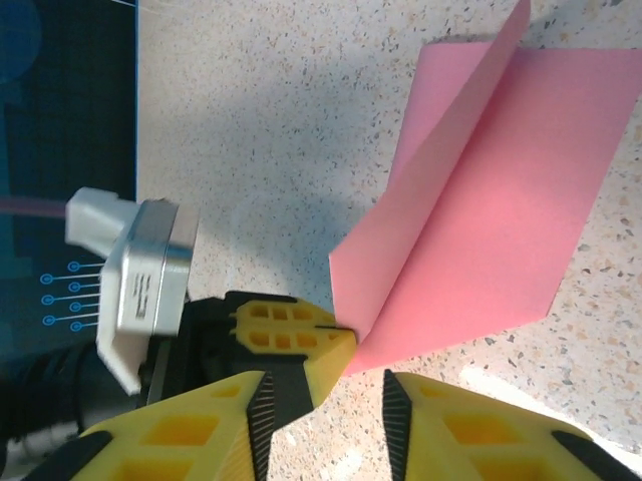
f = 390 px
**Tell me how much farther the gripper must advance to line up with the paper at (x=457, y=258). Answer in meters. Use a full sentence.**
The forward offset of the paper at (x=457, y=258) from the gripper's fingertips along the gripper's axis is 0.090 m.

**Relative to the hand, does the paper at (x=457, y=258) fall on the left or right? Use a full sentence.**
Compared with the jaws, the paper at (x=457, y=258) is off to the right.

